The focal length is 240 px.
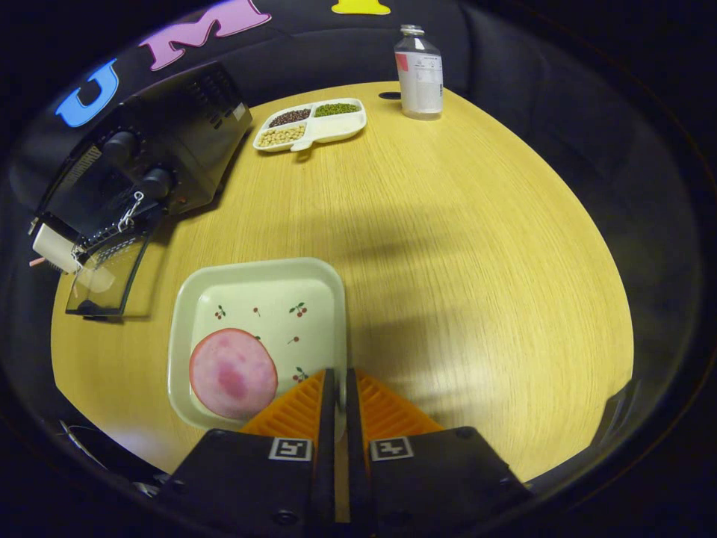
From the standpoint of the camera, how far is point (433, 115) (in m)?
0.269

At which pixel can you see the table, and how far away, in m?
[467,247], 0.187 m

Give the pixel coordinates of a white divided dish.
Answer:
[310, 125]

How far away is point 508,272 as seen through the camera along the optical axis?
6.81 inches

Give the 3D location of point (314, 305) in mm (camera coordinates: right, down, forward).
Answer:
(-31, 30, 173)

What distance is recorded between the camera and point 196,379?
148mm

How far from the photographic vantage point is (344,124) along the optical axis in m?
0.270

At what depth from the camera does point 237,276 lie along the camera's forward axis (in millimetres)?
183

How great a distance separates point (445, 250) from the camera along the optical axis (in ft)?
0.616

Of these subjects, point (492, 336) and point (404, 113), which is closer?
point (492, 336)

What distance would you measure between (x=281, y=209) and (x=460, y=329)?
0.201m

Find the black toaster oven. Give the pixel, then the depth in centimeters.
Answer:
(175,141), 14.7 centimeters

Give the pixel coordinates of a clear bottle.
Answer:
(419, 72)

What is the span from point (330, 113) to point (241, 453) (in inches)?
16.08

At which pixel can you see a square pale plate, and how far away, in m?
[258, 299], 0.180 m

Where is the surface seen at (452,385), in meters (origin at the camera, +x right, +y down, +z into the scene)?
(0.065, 0.089, 0.140)

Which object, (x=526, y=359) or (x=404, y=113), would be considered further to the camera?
(x=404, y=113)

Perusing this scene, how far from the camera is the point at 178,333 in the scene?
0.516 feet

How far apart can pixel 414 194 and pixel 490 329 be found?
5.87 inches

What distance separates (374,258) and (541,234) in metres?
0.167

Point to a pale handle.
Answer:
[54, 248]

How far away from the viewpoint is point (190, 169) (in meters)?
0.180

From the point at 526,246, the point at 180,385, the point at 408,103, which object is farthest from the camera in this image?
the point at 408,103
